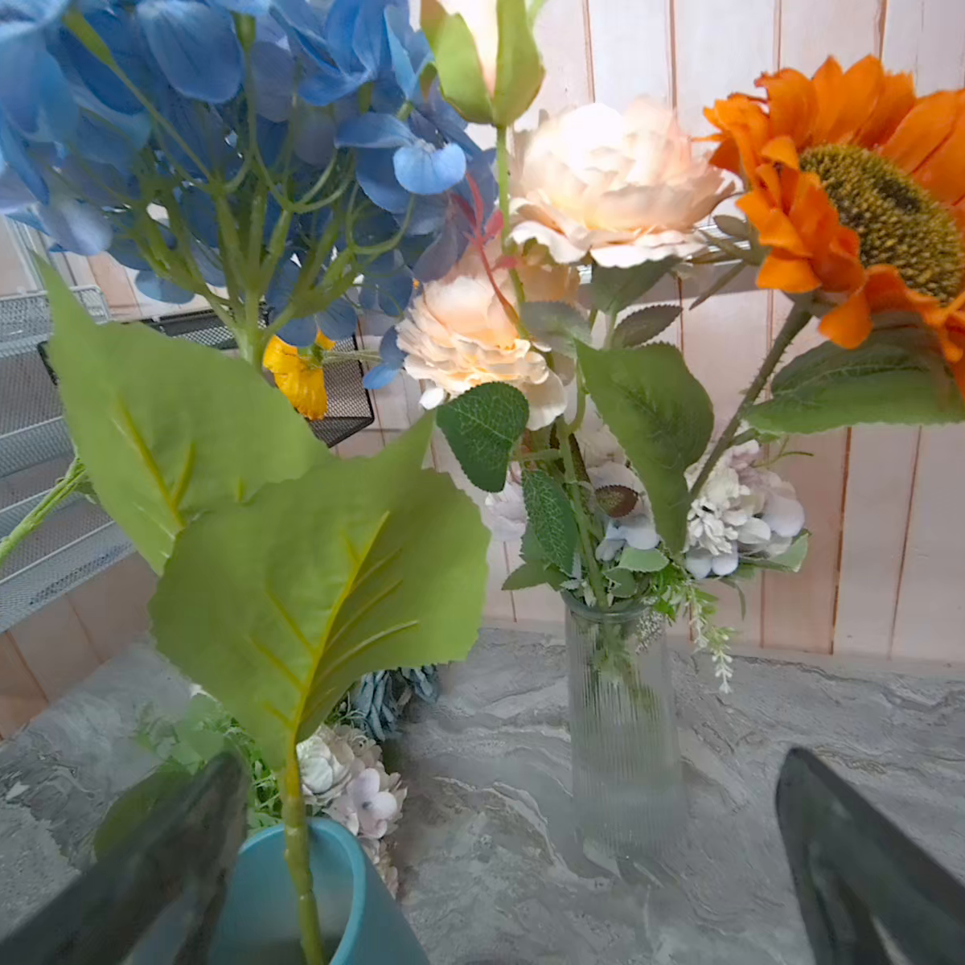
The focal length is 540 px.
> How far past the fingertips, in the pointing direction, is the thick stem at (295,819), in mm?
63 mm forward.
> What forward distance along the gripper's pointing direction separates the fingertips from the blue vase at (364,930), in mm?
That'd be 33 mm.
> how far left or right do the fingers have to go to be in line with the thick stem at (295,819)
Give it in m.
About 0.08 m to the left, I think.
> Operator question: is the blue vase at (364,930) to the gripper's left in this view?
yes
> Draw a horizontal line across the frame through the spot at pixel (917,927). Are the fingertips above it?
Yes.
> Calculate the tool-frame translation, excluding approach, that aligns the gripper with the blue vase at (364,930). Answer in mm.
It's 45 mm to the left and 118 mm down in the gripper's frame.
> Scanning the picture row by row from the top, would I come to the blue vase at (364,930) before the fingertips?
No.
